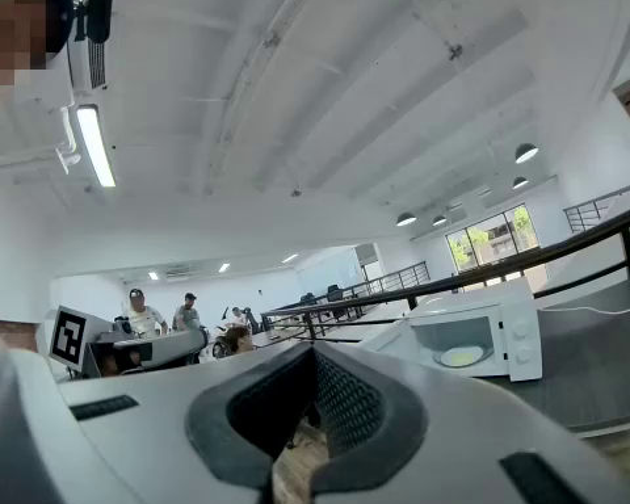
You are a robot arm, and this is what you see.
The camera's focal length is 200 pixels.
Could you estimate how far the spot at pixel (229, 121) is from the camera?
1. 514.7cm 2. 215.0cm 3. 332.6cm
2. 215.0cm
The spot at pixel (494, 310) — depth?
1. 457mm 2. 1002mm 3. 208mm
1. 457mm
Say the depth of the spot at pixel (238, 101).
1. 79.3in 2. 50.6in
1. 79.3in
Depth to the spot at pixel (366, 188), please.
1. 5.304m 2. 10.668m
1. 5.304m
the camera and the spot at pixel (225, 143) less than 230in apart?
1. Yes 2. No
1. Yes
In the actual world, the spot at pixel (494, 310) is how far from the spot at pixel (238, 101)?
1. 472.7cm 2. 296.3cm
2. 296.3cm
